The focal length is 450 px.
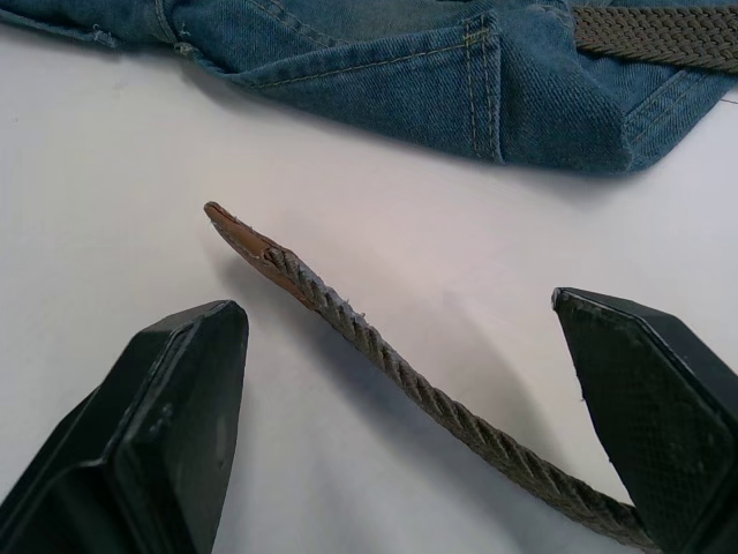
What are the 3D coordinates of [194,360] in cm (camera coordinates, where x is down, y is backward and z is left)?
(1.3, -6.8, 2.7)

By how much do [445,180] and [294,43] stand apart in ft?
0.261

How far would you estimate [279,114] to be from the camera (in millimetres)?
174

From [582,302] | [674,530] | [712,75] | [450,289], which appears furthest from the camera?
[712,75]

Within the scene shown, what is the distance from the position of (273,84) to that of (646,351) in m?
0.153

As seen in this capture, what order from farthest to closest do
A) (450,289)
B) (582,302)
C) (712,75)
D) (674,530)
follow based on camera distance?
(712,75)
(450,289)
(582,302)
(674,530)

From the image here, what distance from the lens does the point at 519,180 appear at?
157 mm

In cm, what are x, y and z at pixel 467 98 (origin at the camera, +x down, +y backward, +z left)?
(-5.9, -15.3, -3.4)

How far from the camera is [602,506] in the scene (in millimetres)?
85

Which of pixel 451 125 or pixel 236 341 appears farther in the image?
pixel 451 125

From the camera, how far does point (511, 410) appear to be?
0.337 feet

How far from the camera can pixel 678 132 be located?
6.51 inches

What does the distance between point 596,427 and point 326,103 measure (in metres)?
0.138

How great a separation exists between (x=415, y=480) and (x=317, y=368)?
0.034 meters

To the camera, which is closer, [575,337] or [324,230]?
[575,337]

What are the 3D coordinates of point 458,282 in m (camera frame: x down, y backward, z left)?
(0.003, -0.130, -0.026)

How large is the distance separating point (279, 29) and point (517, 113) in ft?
0.310

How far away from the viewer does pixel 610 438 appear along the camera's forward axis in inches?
3.16

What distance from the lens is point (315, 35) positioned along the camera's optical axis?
0.171 m

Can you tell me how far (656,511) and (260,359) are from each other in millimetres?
85

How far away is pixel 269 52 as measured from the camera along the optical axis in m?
0.174

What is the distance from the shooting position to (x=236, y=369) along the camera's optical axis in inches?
3.43

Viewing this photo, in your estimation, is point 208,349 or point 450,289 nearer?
point 208,349
